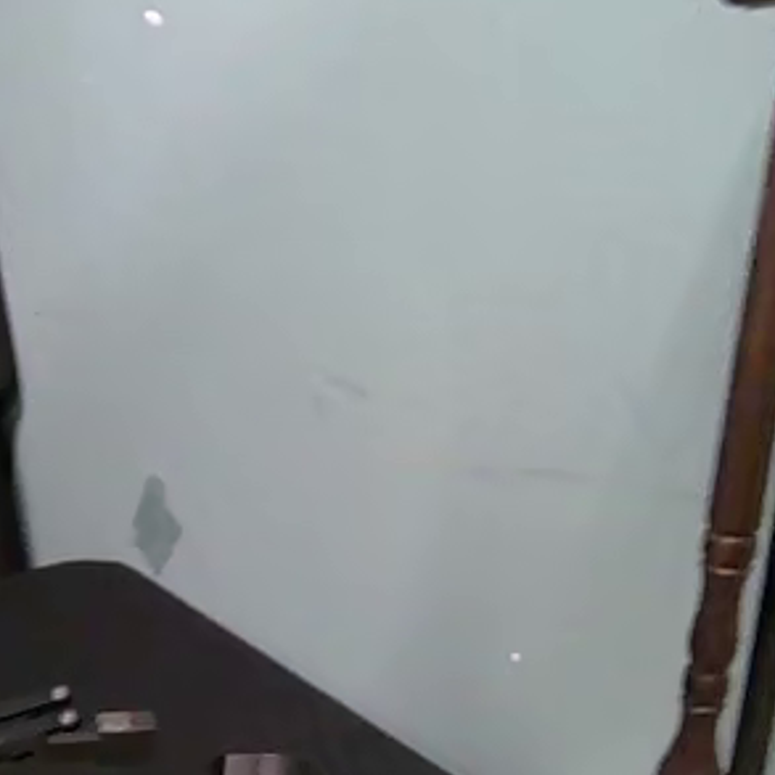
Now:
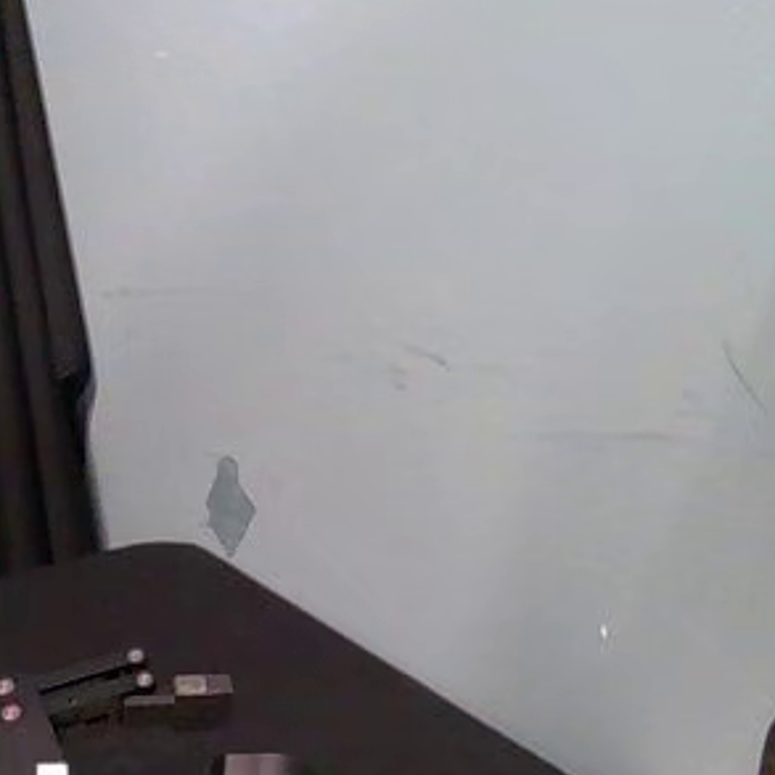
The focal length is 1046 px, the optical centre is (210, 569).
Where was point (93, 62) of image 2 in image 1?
[20, 83]
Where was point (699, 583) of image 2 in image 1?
[601, 614]
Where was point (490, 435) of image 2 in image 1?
[406, 466]
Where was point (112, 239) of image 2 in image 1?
[38, 259]
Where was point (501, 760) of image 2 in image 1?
out of view
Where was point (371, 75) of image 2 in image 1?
[292, 115]
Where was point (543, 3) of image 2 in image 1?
[455, 59]
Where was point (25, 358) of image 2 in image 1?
out of view
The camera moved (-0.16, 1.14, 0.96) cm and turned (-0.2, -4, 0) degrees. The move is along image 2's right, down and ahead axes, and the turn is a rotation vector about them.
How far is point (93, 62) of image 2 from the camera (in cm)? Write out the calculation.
In image 1: (20, 83)
Lens distortion: small
Without the rotation = (20, 83) rotated by (0.2, 4, 0) degrees = (94, 84)
Parallax in y = 84 - 62 = 22 px
Pixels from centre = 84 - 569 = -485 px
Depth = (focal length * move down - pixels from centre * move ahead) / parallax = (1046 * 1.14 - (-485) * 0.96) / 22 = (1192.44 - (-465.6)) / 22 = 1658.04 / 22 = 75.4 cm
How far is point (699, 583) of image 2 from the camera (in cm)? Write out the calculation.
In image 1: (601, 614)
Lens distortion: small
Without the rotation = (601, 614) rotated by (0.2, 4, 0) degrees = (687, 612)
Parallax in y = 612 - 583 = 29 px
Pixels from centre = 612 - 569 = 43 px
Depth = (focal length * move down - pixels from centre * move ahead) / parallax = (1046 * 1.14 - 43 * 0.96) / 29 = (1192.44 - 41.28) / 29 = 1151.16 / 29 = 39.7 cm
